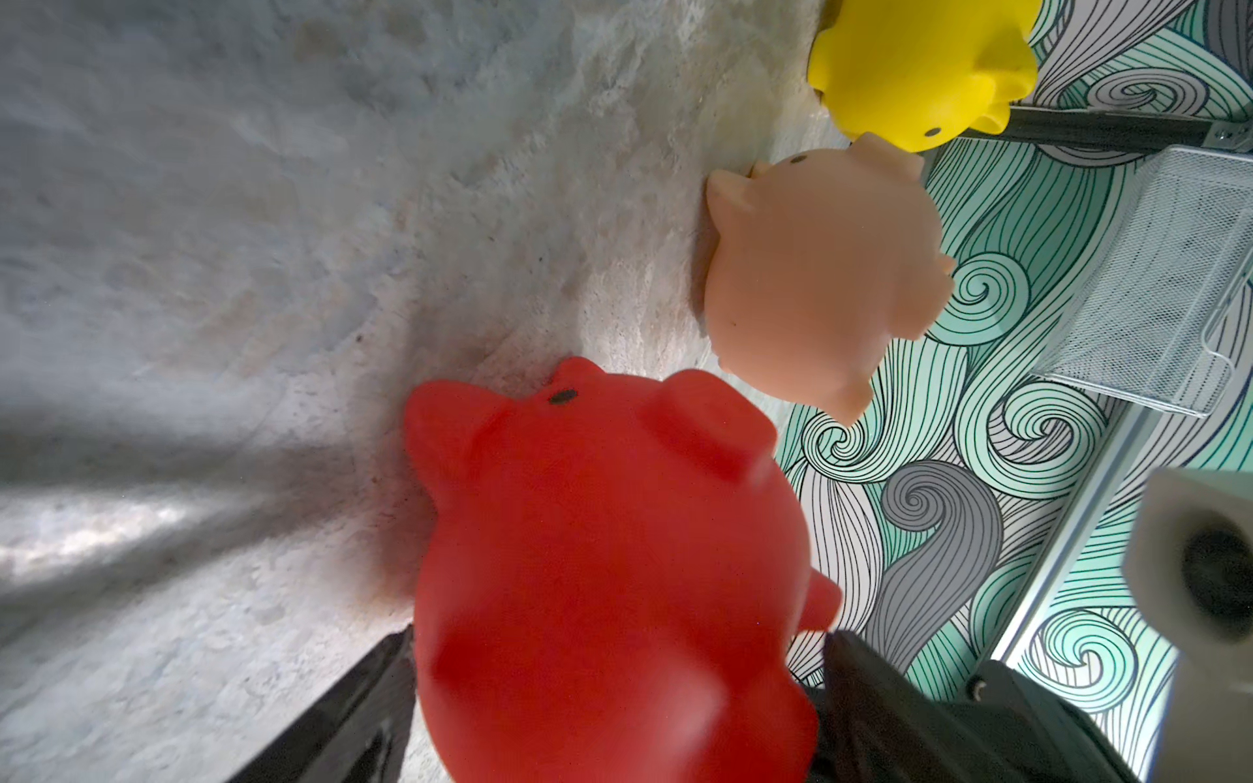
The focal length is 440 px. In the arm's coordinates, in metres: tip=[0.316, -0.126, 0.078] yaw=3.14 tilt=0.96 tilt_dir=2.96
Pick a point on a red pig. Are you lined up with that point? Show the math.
Red pig: at (620, 585)
Spot straight below the gripper: (423, 500)
Error right in the image ≈ 0.001 m
Error up in the image ≈ 0.021 m, after correcting for the viewing angle (in raw pixels, the point is below the landing spot)
Image right, in the arm's axes = (cos(yaw), sin(yaw)) = (cos(3.14), sin(3.14)) = (-1.000, 0.002)
Image up, in the arm's axes = (-sin(yaw), cos(yaw)) = (-0.002, -1.000)
Move = error right × image right + error up × image up = 0.001 × (-1.000, 0.002) + 0.021 × (-0.002, -1.000) = (-0.001, -0.021) m
New position = tip + move = (0.316, -0.126) + (-0.001, -0.021) = (0.315, -0.147) m
Length of the move = √((-0.001)² + (-0.021)²) = 0.021 m
Lined up (within 0.02 m)? 0.021 ≥ 0.02, so no
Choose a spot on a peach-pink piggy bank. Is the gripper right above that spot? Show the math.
Peach-pink piggy bank: at (829, 267)
Spot straight below the gripper: (423, 500)
Error right in the image ≈ 0.161 m
Error up in the image ≈ 0.031 m
Image right, in the arm's axes = (cos(yaw), sin(yaw)) = (cos(3.14), sin(3.14)) = (-1.000, 0.002)
Image up, in the arm's axes = (-sin(yaw), cos(yaw)) = (-0.002, -1.000)
Move = error right × image right + error up × image up = 0.161 × (-1.000, 0.002) + 0.031 × (-0.002, -1.000) = (-0.161, -0.031) m
New position = tip + move = (0.316, -0.126) + (-0.161, -0.031) = (0.155, -0.157) m
Length of the move = √((-0.161)² + (-0.031)²) = 0.164 m
Lined up (within 0.02 m)? 0.164 ≥ 0.02, so no
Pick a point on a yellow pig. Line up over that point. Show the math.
Yellow pig: at (920, 69)
Spot straight below the gripper: (423, 500)
Error right in the image ≈ 0.286 m
Error up in the image ≈ 0.095 m
Image right, in the arm's axes = (cos(yaw), sin(yaw)) = (cos(3.14), sin(3.14)) = (-1.000, 0.002)
Image up, in the arm's axes = (-sin(yaw), cos(yaw)) = (-0.002, -1.000)
Move = error right × image right + error up × image up = 0.286 × (-1.000, 0.002) + 0.095 × (-0.002, -1.000) = (-0.286, -0.094) m
New position = tip + move = (0.316, -0.126) + (-0.286, -0.094) = (0.030, -0.220) m
Length of the move = √((-0.286)² + (-0.094)²) = 0.301 m
Already lined up (within 0.02 m)? 0.301 ≥ 0.02, so no
